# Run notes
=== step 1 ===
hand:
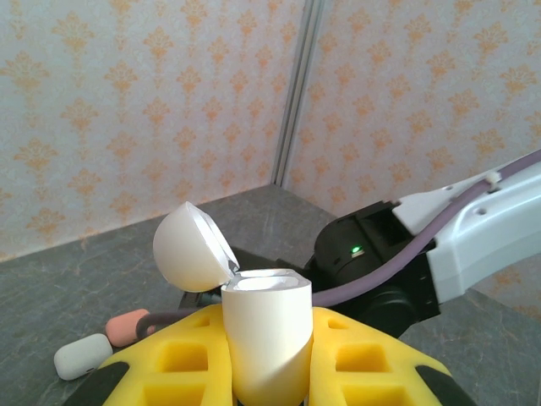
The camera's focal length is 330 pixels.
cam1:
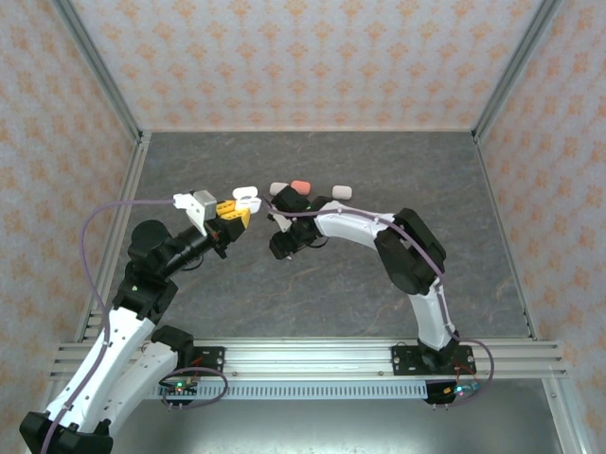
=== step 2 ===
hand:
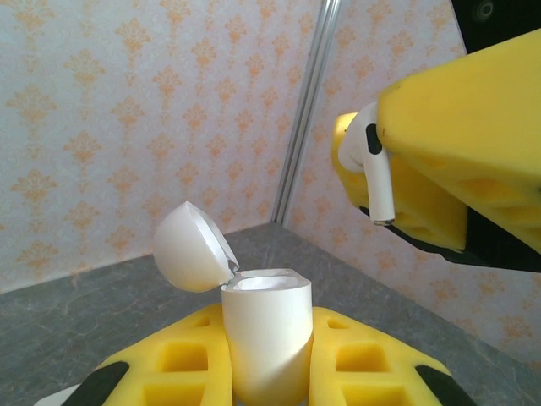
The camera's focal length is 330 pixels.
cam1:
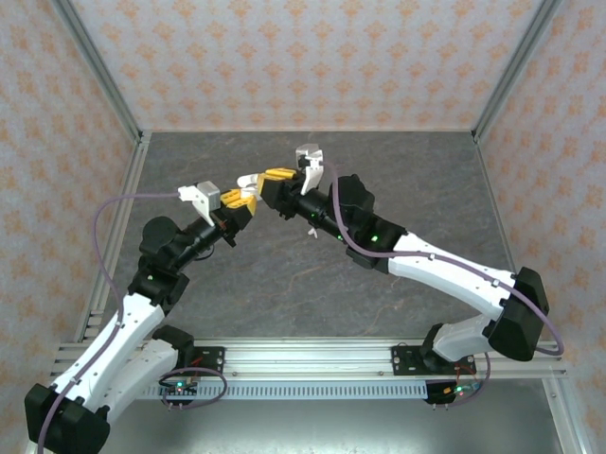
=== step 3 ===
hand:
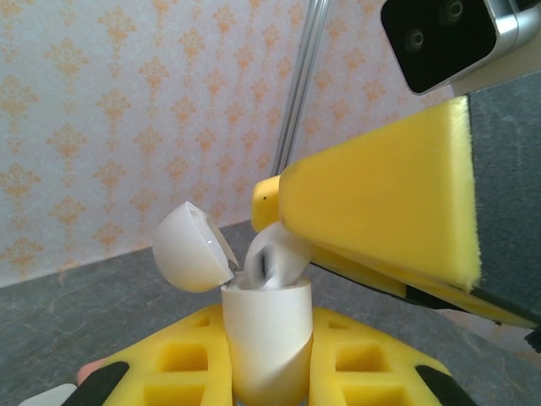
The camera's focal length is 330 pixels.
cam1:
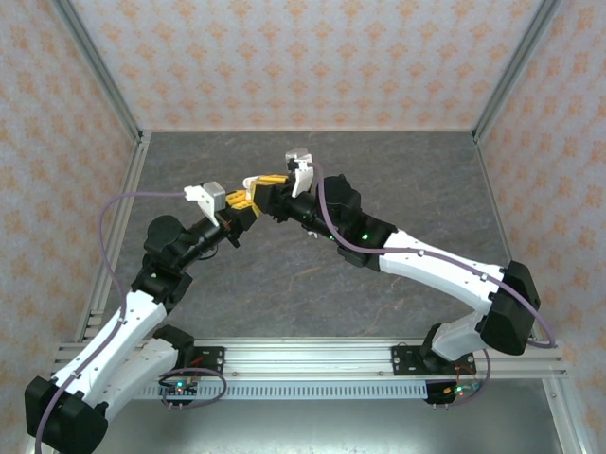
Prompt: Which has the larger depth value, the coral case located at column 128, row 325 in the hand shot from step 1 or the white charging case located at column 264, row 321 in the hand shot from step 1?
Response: the coral case

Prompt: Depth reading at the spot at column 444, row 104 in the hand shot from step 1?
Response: 69.8 centimeters

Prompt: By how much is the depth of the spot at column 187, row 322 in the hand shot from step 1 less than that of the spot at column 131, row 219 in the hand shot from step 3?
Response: 59.6 centimeters

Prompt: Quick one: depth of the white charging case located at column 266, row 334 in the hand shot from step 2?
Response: 7.5 centimeters

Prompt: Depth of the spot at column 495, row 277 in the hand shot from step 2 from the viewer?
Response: 67.5 centimeters

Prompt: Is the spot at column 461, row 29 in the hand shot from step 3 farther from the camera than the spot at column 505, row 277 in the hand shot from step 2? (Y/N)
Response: N

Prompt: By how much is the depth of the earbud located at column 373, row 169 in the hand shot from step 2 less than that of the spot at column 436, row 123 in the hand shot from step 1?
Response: 63.5 centimeters

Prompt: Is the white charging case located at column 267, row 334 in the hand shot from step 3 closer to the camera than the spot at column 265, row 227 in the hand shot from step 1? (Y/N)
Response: Y

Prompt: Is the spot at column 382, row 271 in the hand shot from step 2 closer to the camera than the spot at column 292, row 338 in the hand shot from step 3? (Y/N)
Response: N

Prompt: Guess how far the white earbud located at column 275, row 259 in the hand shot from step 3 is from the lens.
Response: 7.9 centimeters

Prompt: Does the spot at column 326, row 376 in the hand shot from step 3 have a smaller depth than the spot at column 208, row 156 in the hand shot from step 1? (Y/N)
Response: Y

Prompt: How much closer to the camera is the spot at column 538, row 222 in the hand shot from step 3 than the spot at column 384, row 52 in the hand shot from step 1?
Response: 69.7 centimeters

